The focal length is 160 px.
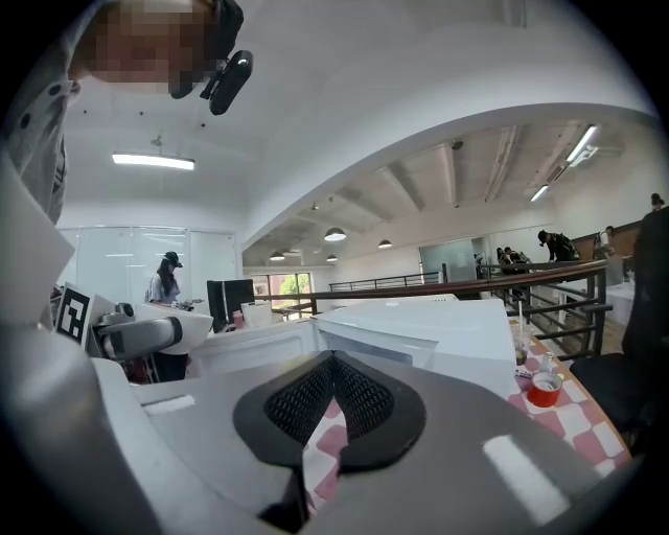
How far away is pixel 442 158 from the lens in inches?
116.78

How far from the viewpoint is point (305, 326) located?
16.36 inches

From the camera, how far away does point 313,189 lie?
1.717 m

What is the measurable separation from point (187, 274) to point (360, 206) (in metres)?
5.012

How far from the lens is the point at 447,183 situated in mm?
3884

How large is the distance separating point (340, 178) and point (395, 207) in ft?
16.361

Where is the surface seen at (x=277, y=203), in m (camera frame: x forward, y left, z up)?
(2.258, 0.888, 1.037)

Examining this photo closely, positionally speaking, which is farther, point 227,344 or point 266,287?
point 266,287

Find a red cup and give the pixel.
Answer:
[544, 389]

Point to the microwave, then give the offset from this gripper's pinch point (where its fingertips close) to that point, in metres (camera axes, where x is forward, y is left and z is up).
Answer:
(417,324), offset (0.165, -0.163, -0.050)

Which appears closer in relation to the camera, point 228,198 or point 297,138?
point 297,138

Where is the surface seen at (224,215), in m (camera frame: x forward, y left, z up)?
(3.007, 2.471, 1.216)

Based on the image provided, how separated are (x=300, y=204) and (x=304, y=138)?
3.231 feet

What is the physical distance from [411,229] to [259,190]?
5.720 metres

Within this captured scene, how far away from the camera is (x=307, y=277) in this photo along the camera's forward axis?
7.088 m

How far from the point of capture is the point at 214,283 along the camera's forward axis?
132.1cm

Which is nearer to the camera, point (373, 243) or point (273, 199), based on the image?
point (273, 199)

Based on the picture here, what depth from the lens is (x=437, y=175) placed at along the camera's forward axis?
12.075 ft

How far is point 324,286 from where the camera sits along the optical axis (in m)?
7.239
